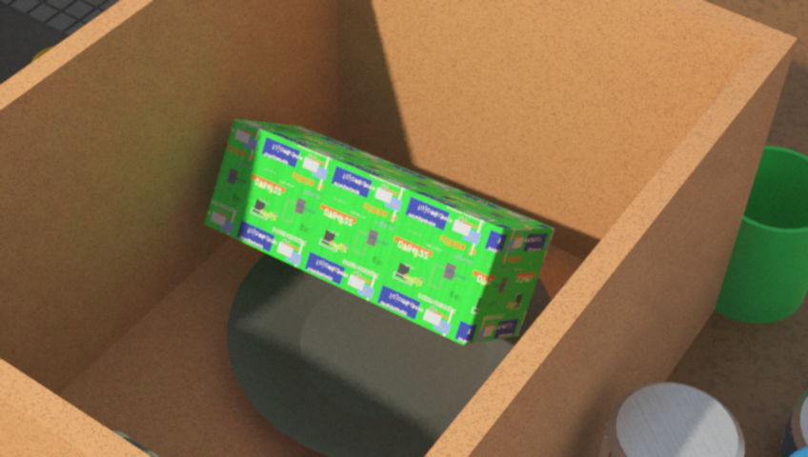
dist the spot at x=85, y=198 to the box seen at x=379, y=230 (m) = 0.161
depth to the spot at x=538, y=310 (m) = 0.821
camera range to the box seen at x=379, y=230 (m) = 0.745
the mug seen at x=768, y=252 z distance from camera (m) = 0.800
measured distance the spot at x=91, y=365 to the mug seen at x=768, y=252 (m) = 0.411
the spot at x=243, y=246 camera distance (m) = 0.875
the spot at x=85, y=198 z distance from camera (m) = 0.725
